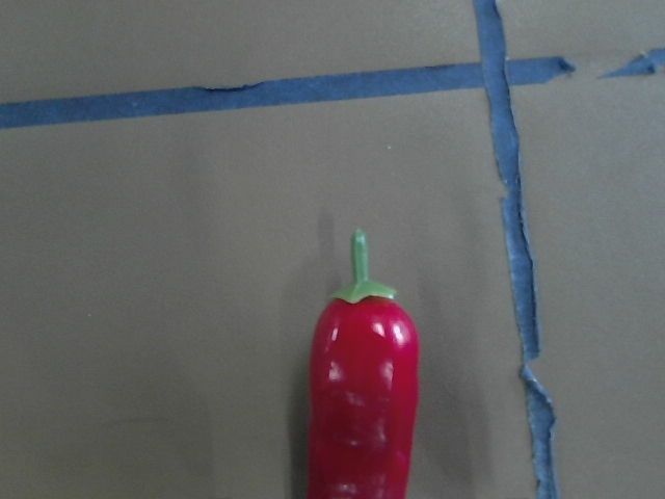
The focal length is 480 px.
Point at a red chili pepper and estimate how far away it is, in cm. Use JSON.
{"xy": [364, 366], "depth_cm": 13.5}
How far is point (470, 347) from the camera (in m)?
0.17
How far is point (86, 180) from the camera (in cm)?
17.8
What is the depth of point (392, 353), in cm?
13.6
